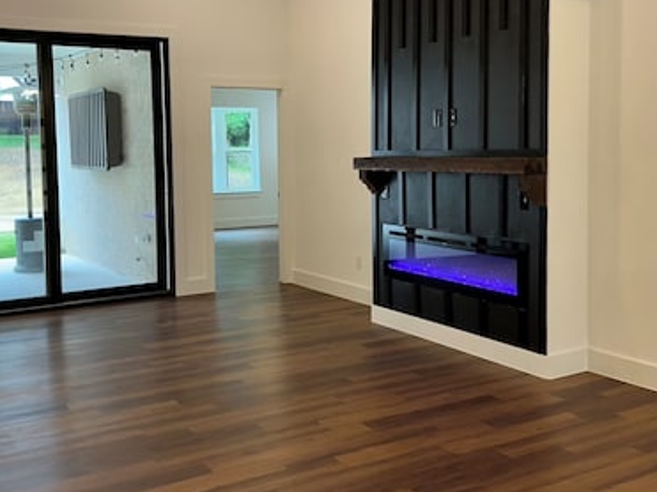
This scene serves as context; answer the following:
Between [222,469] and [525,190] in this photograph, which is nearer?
[222,469]

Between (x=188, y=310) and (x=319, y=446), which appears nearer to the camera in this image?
(x=319, y=446)

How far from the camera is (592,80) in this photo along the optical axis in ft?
15.6

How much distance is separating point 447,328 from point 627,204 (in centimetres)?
153

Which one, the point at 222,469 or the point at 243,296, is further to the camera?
the point at 243,296

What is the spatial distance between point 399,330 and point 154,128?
3.10 metres

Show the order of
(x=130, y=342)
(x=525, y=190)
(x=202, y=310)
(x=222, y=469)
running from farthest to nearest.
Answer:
(x=202, y=310) > (x=130, y=342) > (x=525, y=190) > (x=222, y=469)

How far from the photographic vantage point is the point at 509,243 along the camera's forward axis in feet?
16.3

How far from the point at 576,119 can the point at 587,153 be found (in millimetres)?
228

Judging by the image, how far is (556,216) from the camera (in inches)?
187

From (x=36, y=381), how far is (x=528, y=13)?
375 cm

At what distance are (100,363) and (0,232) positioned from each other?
7.44 feet

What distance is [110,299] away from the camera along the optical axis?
718 centimetres

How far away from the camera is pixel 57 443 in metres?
3.77

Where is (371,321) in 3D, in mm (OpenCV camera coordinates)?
(339, 602, 6318)

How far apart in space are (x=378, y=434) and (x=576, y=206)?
1.97 meters

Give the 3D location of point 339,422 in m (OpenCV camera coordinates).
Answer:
(0.05, 0.90, 4.06)

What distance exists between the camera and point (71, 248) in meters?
7.01

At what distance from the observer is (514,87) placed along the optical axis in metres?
4.78

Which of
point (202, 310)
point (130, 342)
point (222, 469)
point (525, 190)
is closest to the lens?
point (222, 469)

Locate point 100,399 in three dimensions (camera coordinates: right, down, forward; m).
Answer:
(-1.30, 0.87, 4.42)

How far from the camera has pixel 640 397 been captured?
14.7ft

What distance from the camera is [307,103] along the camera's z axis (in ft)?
24.9
